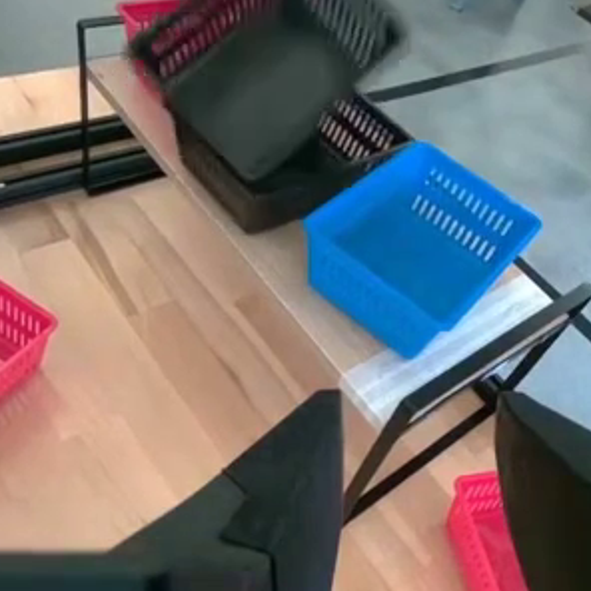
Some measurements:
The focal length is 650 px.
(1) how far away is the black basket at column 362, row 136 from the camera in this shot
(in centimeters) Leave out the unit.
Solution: 54.8
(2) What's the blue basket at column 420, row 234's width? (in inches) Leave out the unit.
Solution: 5.0
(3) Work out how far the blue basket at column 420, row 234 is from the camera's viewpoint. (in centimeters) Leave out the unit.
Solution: 51.3
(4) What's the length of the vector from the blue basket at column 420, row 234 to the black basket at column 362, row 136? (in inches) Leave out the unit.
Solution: 4.1
